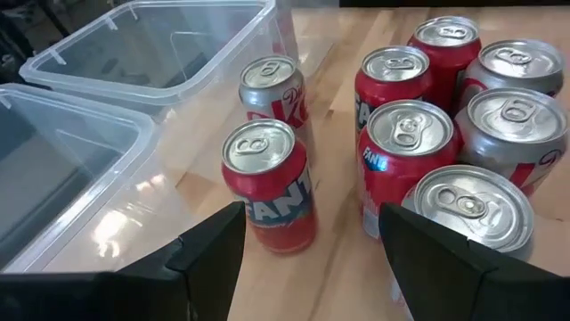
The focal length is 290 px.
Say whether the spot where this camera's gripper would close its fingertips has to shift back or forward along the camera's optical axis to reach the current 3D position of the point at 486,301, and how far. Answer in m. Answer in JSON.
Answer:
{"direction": "back", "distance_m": 0.052}

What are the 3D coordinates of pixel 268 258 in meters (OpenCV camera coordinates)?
(-0.018, 0.090, 0.273)

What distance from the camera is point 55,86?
283 mm

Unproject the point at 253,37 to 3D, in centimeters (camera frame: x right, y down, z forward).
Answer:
(-3.3, -12.2, 27.9)

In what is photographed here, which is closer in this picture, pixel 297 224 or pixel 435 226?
pixel 435 226

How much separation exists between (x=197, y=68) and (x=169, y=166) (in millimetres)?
167

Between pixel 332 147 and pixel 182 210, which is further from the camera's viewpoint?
pixel 332 147

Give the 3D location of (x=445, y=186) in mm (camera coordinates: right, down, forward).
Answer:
(87, 13, 157)

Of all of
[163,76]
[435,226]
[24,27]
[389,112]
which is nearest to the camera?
[435,226]

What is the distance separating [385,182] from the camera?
7.73 inches

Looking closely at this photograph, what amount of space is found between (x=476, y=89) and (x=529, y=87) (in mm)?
33

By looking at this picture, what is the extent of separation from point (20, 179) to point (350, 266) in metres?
0.38

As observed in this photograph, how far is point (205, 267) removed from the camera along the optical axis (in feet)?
0.22

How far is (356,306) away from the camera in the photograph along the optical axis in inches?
9.18

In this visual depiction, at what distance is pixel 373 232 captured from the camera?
253 millimetres

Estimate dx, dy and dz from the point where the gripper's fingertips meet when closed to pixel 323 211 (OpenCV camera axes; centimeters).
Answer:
(2.7, 3.0, 18.6)

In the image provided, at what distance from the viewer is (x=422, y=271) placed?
7.8 cm

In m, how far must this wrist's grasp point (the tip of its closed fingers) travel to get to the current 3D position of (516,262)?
0.06

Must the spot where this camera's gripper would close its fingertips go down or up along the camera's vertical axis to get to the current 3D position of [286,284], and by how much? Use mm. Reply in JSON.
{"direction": "down", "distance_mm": 88}

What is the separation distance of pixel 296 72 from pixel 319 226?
0.15 meters

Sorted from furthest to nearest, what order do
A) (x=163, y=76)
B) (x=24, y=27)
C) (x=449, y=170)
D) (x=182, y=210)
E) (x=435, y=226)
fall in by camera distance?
1. (x=24, y=27)
2. (x=163, y=76)
3. (x=182, y=210)
4. (x=449, y=170)
5. (x=435, y=226)

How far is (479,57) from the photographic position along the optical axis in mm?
224

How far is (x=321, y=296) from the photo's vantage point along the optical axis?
0.797 ft

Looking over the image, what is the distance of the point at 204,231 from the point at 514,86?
0.24 m

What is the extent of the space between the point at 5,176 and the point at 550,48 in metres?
0.53

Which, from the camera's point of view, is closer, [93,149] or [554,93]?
[554,93]

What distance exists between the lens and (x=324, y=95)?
1.387 feet
